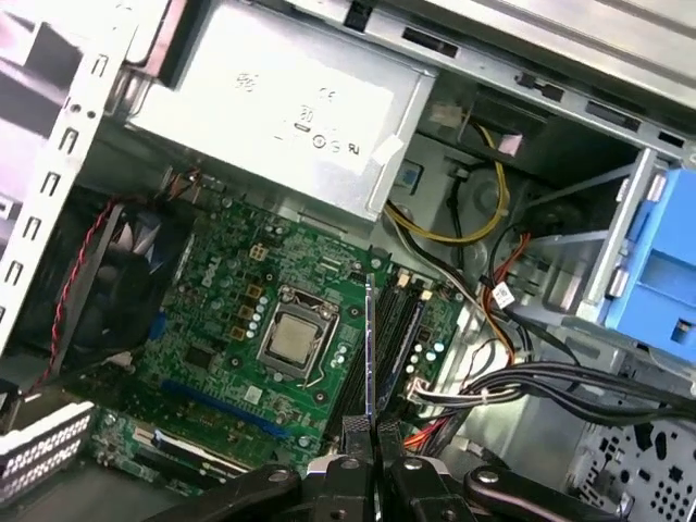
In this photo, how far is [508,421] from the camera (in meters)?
0.366

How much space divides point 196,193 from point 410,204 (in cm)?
17.0

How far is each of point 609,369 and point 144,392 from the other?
1.115 ft

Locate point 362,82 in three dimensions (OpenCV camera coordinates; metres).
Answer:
(0.008, -0.089, 0.209)

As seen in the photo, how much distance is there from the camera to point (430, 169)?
0.359 metres

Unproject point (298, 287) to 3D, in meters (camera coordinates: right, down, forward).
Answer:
(-0.038, 0.018, 0.350)

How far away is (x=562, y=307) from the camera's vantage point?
0.353m

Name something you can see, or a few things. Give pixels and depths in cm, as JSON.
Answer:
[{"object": "motherboard", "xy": [218, 317], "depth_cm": 35.2}]

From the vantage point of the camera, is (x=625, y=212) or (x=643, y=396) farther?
(x=643, y=396)

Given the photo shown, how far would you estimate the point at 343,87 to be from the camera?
0.686 ft

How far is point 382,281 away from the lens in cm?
34.8

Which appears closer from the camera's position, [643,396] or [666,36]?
[666,36]

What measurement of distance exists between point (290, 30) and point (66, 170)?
0.125 meters

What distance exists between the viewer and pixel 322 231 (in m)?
0.356

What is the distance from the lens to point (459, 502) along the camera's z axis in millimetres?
87

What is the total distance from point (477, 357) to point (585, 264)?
0.379ft

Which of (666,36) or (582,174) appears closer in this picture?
(666,36)

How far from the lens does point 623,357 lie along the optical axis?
0.996ft
